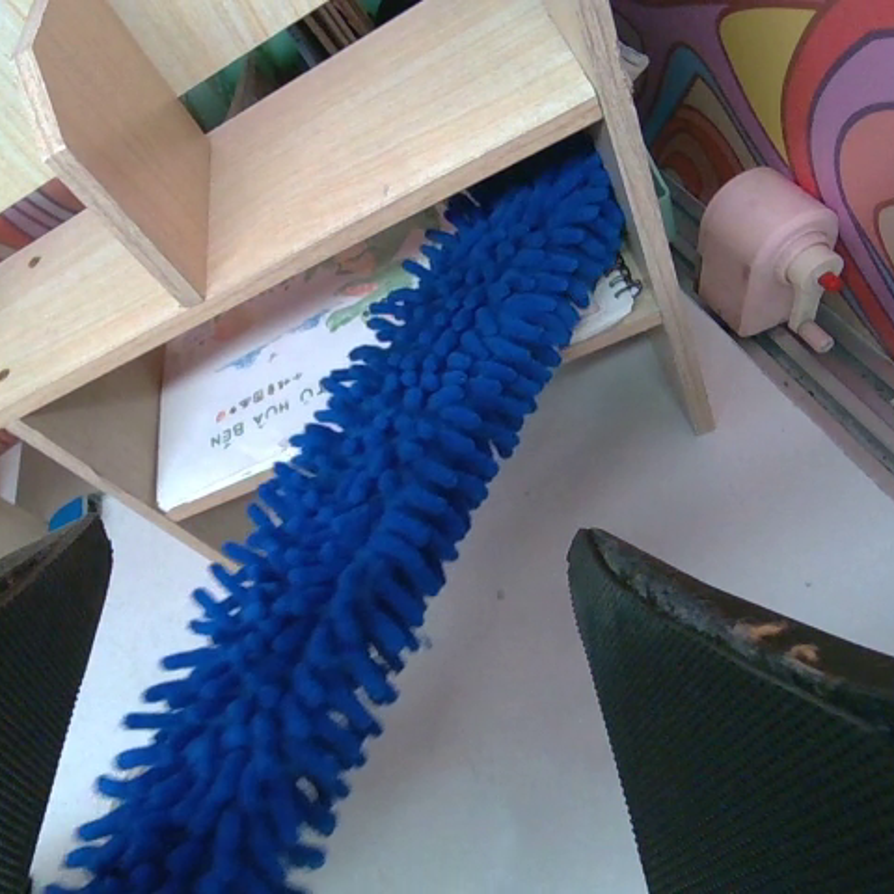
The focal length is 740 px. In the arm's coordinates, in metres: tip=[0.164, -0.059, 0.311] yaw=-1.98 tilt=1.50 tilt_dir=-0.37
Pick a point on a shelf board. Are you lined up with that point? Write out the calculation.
Shelf board: pixel (462, 88)
Where the gripper would land if it went straight down: (633, 800)
Offset right in the image ~ 0.026 m (measured parallel to the ground, though from here the point appears left of the landing spot)
Offset up in the image ~ 0.242 m
Image right, in the arm's axes = (cos(yaw), sin(yaw)) = (cos(-1.98), sin(-1.98)) = (-0.398, -0.917)
Image up, in the arm's axes = (-sin(yaw), cos(yaw)) = (0.917, -0.398)
Move = offset right * image right + offset up * image up = 0.026 * (-0.398, -0.917) + 0.242 * (0.917, -0.398) = (0.212, -0.120) m
New position = tip + move = (0.164, -0.059) + (0.212, -0.120) = (0.376, -0.179) m
Distance to move = sqrt(0.212**2 + (-0.120)**2) = 0.244 m
Lined up (within 0.02 m)? 0.244 >= 0.02, so no
